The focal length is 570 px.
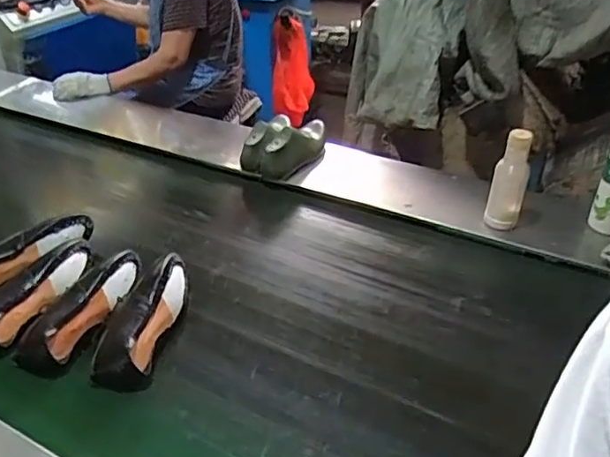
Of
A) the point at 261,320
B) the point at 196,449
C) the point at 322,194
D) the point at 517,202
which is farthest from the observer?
the point at 322,194

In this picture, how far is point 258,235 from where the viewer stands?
1236 mm

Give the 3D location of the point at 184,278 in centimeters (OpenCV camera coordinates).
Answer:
(-22.4, 9.2, 105.3)

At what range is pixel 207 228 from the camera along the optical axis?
4.163ft

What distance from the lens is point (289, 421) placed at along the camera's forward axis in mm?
849

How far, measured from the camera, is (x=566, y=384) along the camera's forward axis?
0.793 feet

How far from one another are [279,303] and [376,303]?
0.587ft

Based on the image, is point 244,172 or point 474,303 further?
point 244,172

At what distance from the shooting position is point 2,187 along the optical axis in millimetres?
1585

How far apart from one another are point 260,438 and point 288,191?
0.657m

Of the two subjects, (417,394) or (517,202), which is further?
(517,202)

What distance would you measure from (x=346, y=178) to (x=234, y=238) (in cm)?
33.5

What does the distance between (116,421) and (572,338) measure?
74.6cm

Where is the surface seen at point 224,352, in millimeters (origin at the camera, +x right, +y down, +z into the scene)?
(-136, 208, 959)

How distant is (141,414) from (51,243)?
1.393ft

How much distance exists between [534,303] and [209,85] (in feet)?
4.303

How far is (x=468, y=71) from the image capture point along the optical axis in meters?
1.624

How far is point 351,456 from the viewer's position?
31.89 inches

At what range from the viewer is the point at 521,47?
4.864 ft

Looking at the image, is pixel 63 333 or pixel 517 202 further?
pixel 517 202

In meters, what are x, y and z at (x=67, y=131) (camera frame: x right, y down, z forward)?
(-0.683, -0.280, 1.600)

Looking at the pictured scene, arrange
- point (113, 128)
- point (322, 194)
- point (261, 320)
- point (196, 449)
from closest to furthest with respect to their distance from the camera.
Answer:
1. point (196, 449)
2. point (261, 320)
3. point (322, 194)
4. point (113, 128)

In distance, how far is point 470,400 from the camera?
883 millimetres
